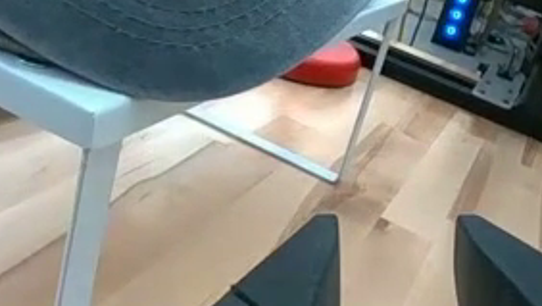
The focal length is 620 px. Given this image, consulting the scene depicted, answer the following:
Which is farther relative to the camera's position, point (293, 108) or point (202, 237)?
point (293, 108)

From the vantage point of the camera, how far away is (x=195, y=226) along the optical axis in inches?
15.45

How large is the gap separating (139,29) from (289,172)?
31.4 centimetres

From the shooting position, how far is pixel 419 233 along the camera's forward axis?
445 millimetres

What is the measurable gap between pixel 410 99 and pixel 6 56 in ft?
1.84

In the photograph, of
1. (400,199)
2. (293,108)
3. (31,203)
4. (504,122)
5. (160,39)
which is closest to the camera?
(160,39)

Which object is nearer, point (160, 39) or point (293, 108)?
point (160, 39)

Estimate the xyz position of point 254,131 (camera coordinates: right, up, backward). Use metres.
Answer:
(-0.012, 0.018, -0.528)

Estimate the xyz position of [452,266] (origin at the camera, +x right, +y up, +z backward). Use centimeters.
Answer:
(12.4, -7.7, -41.4)

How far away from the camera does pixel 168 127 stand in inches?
19.67

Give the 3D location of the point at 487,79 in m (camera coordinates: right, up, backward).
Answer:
(0.267, 0.090, -0.740)

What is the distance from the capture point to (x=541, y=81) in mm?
666

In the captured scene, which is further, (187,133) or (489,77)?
(489,77)

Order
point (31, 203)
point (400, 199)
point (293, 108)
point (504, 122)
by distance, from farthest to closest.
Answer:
point (504, 122) > point (293, 108) > point (400, 199) > point (31, 203)

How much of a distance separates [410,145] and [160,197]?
0.858ft

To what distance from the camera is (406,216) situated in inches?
18.25

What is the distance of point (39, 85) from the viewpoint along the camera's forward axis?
16.9 centimetres

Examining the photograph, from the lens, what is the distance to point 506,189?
539mm

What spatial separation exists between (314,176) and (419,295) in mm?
141

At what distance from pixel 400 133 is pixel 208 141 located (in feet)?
0.66

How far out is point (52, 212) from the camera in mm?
374

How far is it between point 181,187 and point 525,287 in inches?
14.35

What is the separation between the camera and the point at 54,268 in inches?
13.16
